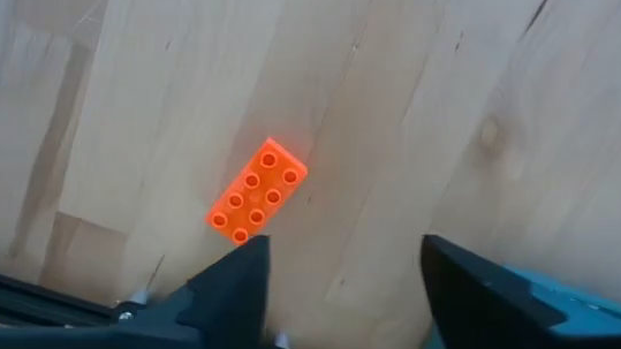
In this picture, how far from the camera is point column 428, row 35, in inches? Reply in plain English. Seen from the camera, point column 428, row 35 lies at a depth of 9.2 in.
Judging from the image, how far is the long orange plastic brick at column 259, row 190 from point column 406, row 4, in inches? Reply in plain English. The long orange plastic brick at column 259, row 190 and point column 406, row 4 sit about 5.6 in from each other.
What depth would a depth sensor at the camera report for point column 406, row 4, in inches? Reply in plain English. The estimated depth of point column 406, row 4 from the camera is 9.0 in.
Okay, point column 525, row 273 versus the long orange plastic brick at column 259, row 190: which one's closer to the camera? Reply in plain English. Comparing point column 525, row 273 and the long orange plastic brick at column 259, row 190, the smaller distance from the camera belongs to the long orange plastic brick at column 259, row 190.
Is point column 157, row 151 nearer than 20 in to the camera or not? Yes
